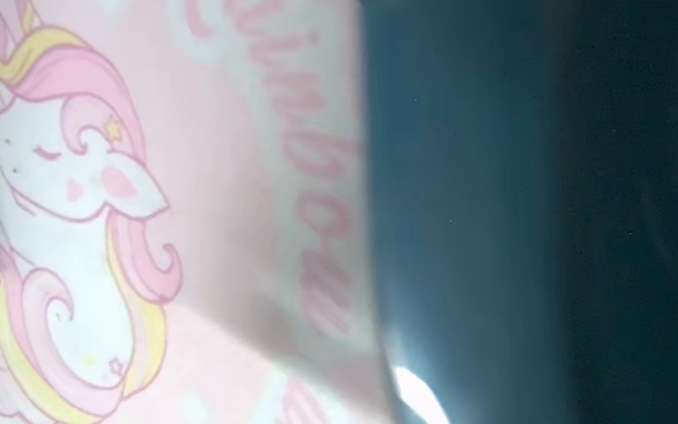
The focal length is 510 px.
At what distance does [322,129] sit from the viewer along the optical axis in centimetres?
10.5

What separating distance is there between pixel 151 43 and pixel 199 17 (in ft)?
0.05

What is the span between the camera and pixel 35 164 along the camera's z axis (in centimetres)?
13.9

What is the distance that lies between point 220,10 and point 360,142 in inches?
1.62

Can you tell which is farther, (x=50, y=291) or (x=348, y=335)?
(x=50, y=291)

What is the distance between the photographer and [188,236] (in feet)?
0.40

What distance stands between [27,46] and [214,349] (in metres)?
0.09

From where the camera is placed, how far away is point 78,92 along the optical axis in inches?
5.03

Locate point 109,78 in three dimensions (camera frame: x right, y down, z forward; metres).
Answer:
(-0.058, -0.031, 0.123)

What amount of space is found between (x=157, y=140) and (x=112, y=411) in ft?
0.26

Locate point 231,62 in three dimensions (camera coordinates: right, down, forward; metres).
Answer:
(-0.024, -0.030, 0.110)

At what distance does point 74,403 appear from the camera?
0.497 ft

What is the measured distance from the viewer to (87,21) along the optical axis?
0.12 metres

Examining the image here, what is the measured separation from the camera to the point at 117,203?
0.425ft

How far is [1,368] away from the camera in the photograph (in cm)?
16.4

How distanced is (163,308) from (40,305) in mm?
50

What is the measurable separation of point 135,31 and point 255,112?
3.7 centimetres

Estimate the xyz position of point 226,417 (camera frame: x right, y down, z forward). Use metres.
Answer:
(-0.029, 0.048, 0.128)

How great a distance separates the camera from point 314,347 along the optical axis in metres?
0.11
